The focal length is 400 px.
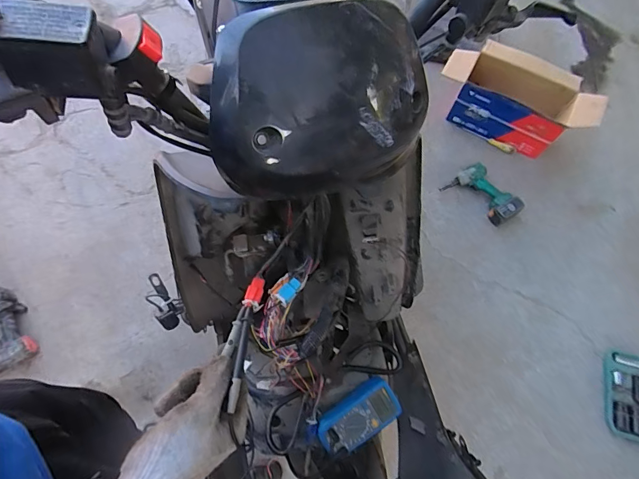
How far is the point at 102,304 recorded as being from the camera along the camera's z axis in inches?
49.05

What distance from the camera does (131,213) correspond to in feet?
4.53

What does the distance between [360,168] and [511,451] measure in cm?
116.0

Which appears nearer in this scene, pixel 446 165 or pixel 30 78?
pixel 30 78

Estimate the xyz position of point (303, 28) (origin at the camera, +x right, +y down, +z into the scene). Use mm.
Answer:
(-12, -158, 296)

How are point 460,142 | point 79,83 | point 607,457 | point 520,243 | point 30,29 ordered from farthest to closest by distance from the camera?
point 460,142
point 520,243
point 607,457
point 79,83
point 30,29

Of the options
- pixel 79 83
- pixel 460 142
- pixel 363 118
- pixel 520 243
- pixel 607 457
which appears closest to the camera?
pixel 79 83

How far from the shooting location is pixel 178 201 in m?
0.50

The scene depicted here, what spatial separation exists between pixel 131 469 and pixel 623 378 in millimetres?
1401

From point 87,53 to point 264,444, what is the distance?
609 millimetres

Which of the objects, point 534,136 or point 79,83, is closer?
point 79,83

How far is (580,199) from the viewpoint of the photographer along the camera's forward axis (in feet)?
4.77

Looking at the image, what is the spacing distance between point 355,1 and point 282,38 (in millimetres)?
71

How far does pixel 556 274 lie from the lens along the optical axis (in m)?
1.32

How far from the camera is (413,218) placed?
597 mm

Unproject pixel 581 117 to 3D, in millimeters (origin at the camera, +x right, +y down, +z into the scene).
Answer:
(893, -415, 1352)

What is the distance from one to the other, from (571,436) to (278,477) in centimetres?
85.5

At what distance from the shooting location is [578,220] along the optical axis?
4.630 feet

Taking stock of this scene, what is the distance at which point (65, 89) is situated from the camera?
0.27 meters

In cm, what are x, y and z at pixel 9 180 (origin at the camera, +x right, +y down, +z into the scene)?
(-108.7, -20.8, 139.0)

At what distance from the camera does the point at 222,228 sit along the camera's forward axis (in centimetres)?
53.2

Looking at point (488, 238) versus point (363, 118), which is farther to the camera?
point (488, 238)

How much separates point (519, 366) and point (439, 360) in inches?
9.57
